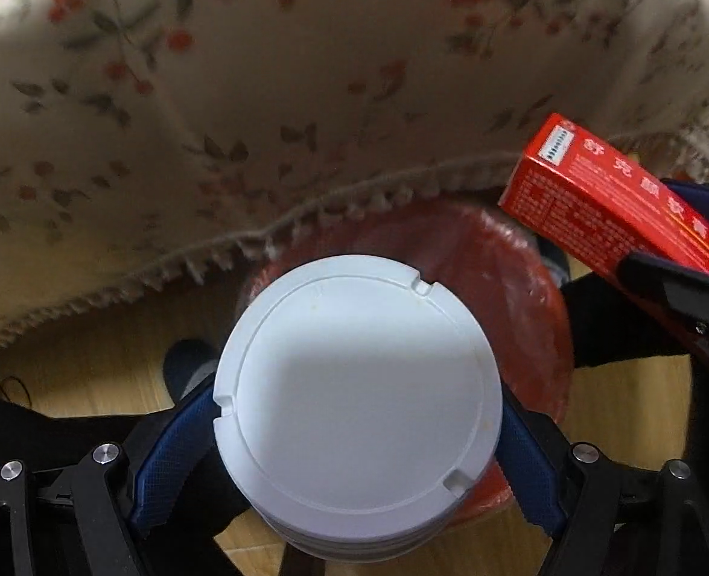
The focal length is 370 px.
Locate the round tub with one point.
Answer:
[357, 403]

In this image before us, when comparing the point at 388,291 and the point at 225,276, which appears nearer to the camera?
the point at 388,291

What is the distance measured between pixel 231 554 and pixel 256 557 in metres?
0.04

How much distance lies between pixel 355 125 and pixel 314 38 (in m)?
0.07

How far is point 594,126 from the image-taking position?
0.751ft

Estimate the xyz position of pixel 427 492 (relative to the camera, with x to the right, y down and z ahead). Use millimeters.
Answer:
(18, 49, 78)

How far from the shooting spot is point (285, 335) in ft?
0.34

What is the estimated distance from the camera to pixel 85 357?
1.787 feet

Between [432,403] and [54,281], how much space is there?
0.28 m

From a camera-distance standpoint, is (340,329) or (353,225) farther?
(353,225)

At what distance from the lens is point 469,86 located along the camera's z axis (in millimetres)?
175

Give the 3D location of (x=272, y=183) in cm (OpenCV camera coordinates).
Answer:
(-4.9, -6.2, 21.1)

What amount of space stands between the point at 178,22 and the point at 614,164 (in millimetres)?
169

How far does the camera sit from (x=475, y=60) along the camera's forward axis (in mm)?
156

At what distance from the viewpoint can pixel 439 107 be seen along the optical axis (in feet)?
0.62

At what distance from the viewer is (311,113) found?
17.1cm

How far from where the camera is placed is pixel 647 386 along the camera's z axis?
610 mm

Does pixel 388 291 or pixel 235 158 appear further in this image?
pixel 235 158

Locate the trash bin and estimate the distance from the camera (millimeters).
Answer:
[523,301], 332 millimeters
